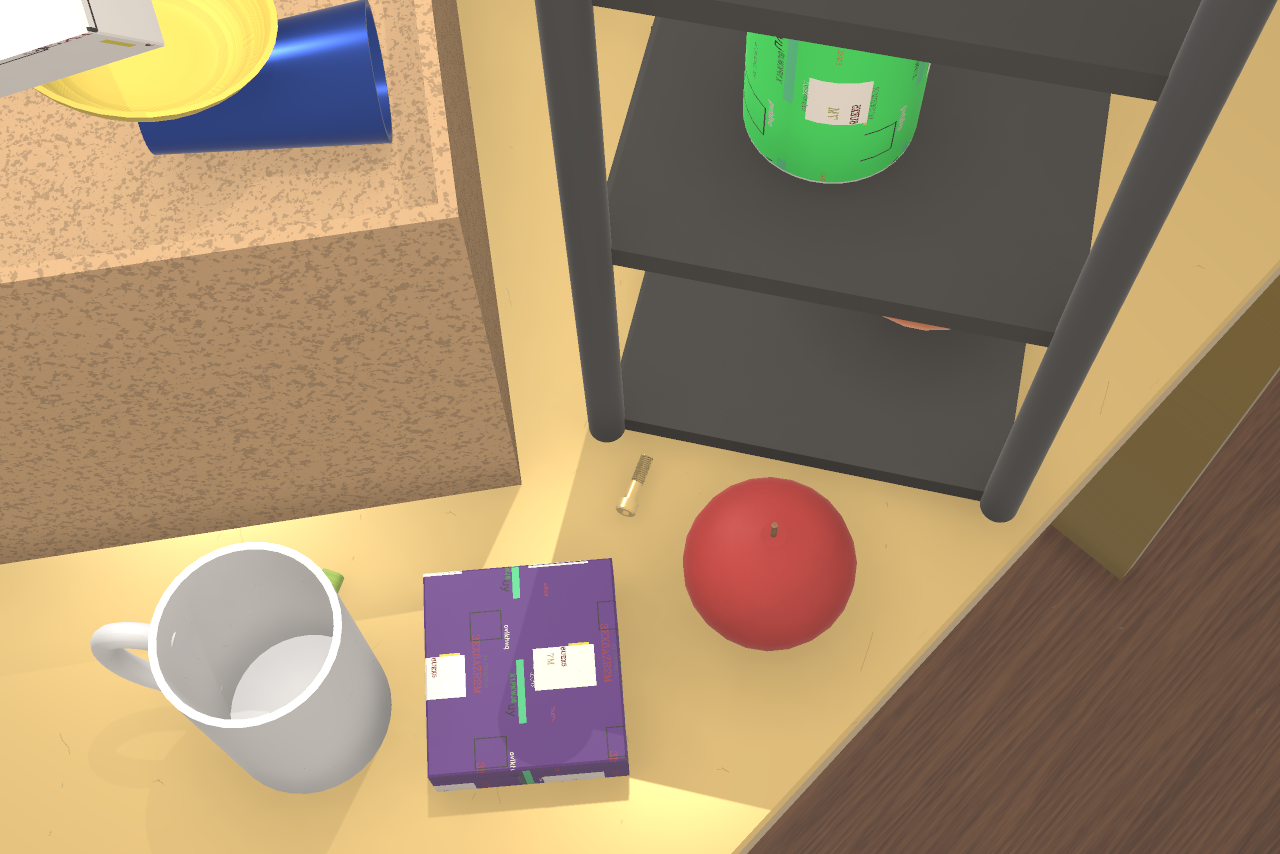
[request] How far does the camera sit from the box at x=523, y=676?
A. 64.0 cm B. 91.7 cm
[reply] A
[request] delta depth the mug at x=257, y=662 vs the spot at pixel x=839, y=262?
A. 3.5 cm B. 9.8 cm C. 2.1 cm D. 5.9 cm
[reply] B
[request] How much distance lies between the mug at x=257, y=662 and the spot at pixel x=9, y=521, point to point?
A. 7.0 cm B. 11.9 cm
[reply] B
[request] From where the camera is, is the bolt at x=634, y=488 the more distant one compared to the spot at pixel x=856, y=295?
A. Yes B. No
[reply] A
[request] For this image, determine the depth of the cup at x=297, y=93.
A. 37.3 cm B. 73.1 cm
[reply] B
